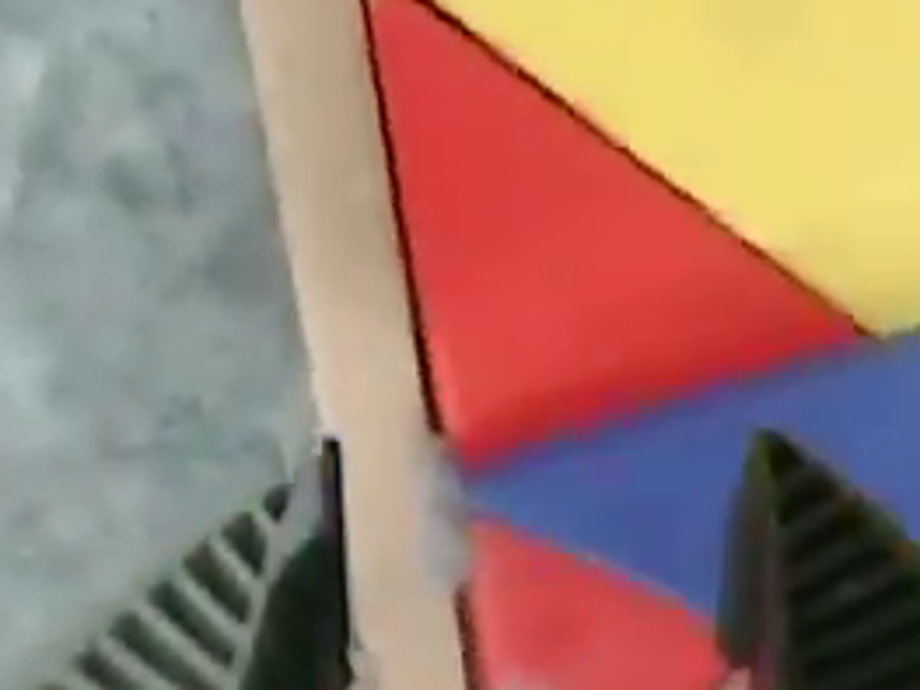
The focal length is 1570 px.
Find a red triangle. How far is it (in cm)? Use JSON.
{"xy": [582, 295], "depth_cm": 15.1}
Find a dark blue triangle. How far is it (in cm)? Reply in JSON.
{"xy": [631, 492], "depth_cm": 15.6}
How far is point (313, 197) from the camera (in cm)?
14.5
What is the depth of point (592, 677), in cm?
16.4
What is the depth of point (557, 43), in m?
0.144
